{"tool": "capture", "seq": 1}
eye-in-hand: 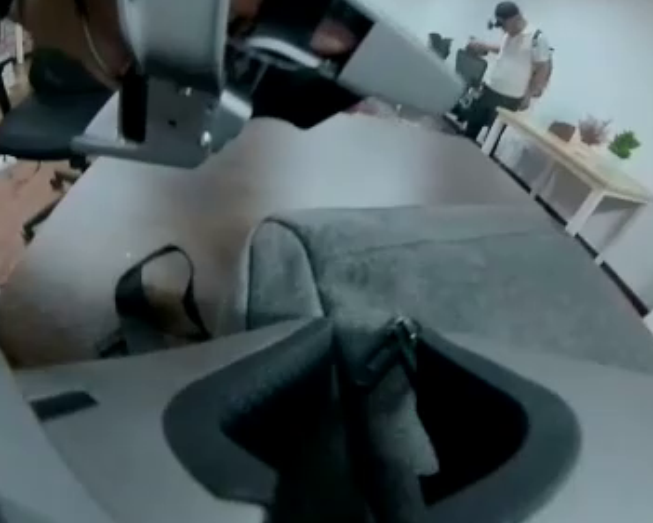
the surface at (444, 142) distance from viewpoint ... 2.2 feet
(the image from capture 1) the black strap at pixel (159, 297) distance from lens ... 0.8 feet
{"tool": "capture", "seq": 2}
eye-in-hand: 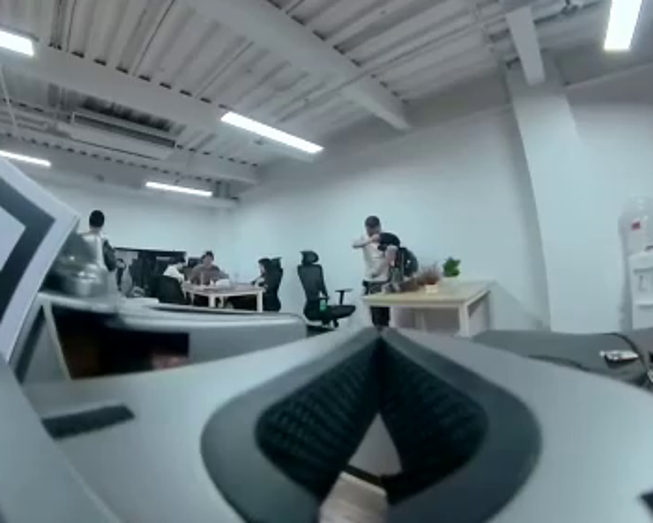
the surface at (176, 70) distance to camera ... 7.9 feet
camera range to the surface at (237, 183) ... 20.7 feet
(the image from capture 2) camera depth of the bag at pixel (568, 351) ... 1.8 feet
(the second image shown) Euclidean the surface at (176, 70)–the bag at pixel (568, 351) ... 12.0 feet
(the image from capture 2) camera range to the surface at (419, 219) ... 10.8 feet
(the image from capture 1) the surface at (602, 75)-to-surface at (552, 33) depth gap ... 1.0 feet
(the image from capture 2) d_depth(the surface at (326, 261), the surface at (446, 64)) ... 7.1 feet
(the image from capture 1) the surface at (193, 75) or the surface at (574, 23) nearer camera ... The surface at (193, 75)
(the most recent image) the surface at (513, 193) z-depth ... 8.2 feet
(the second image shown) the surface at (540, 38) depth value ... 5.4 feet
